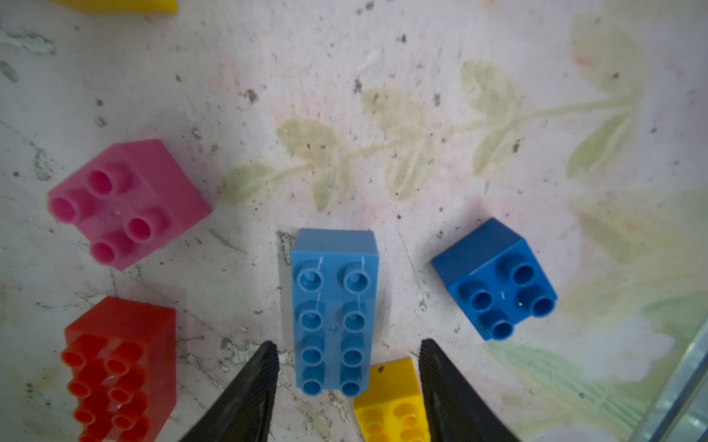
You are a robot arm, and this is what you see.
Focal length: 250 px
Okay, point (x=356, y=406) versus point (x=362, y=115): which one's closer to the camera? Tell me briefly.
I'd say point (x=362, y=115).

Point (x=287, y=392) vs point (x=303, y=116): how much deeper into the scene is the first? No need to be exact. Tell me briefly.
About 46 mm.

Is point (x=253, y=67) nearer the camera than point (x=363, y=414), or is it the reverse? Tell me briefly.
The closer one is point (x=253, y=67).

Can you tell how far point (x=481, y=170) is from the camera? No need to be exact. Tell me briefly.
Roughly 97 mm from the viewpoint.

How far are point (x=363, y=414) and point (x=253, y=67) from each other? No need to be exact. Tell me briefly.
approx 143 mm

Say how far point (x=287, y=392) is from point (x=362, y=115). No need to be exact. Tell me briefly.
My estimate is 139 mm.

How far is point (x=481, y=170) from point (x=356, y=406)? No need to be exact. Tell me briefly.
approx 112 mm

